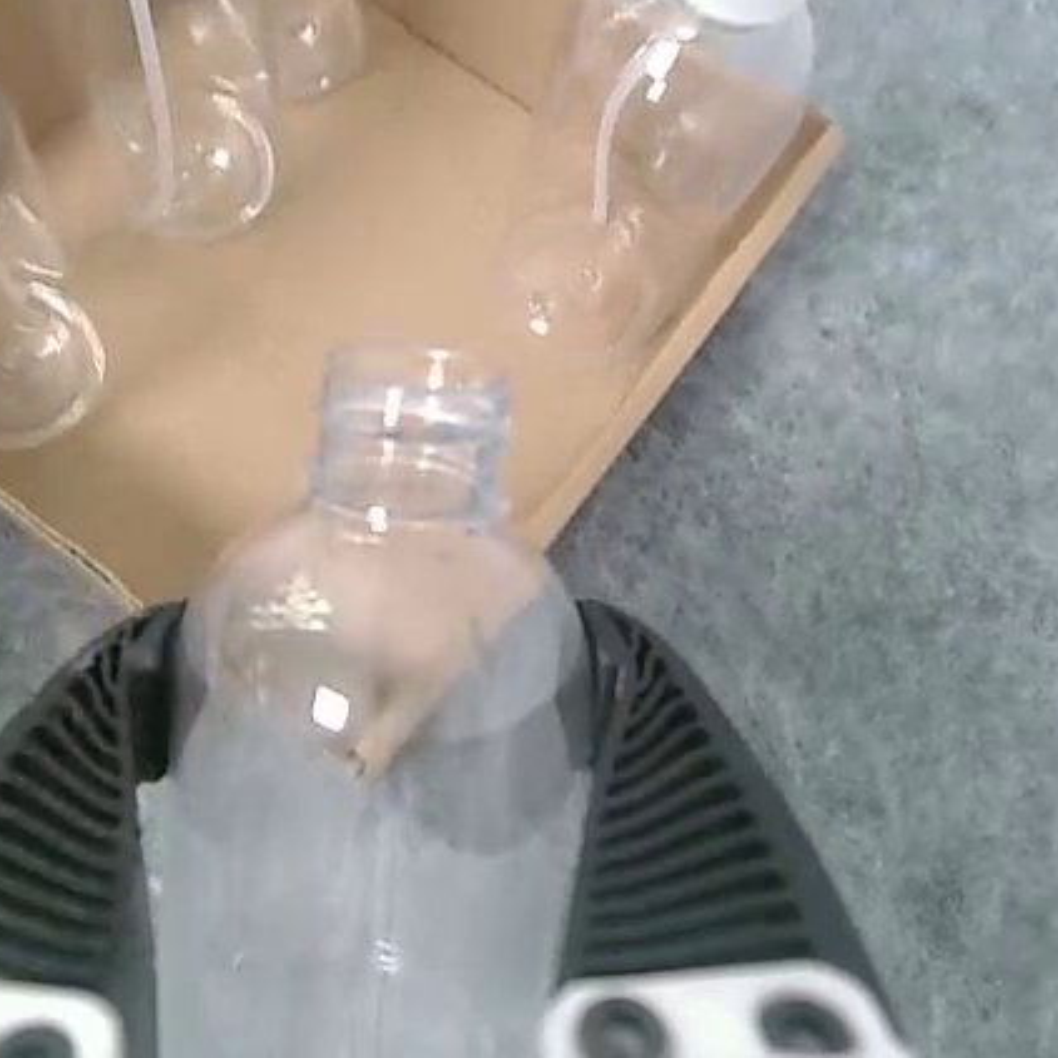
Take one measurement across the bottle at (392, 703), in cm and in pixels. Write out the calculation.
True size ≈ 4.4 cm
Edge pixels: (179, 703), (587, 703)
Size in the image = 587 - 179 = 408 px
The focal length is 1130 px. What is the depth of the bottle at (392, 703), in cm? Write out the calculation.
Distance = focal length * true size / size in the image = 1130 * 4.4 / 408 = 12.2 cm
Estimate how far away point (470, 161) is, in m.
0.275
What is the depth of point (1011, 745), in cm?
24.1
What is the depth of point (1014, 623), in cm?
25.0
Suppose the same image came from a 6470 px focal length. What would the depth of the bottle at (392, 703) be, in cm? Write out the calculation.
Distance = focal length * true size / size in the image = 6470 * 4.4 / 408 = 69.8 cm
